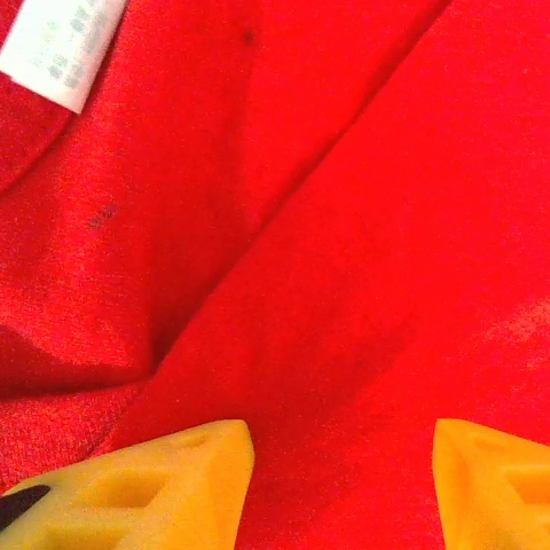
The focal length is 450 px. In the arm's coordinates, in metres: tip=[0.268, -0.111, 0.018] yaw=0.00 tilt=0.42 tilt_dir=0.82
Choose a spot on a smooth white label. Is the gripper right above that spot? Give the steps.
Smooth white label: at (60, 46)
Going straight down, the gripper lands at: (332, 436)
Gap right in the image ≈ -0.046 m
Gap up in the image ≈ 0.075 m
Image right, in the arm's axes = (cos(yaw), sin(yaw)) = (cos(0.00), sin(0.00)) = (1.000, 0.000)
Image up, in the arm's axes = (-sin(yaw), cos(yaw)) = (0.000, 1.000)
Move = gap right × image right + gap up × image up = -0.046 × (1.000, 0.000) + 0.075 × (0.000, 1.000) = (-0.046, 0.075) m
Target = tip + move = (0.268, -0.111) + (-0.046, 0.075) = (0.222, -0.036) m
Distance to move = √((-0.046)² + 0.075²) = 0.088 m
Lined up (within 0.02 m)? 0.088 ≥ 0.02, so no
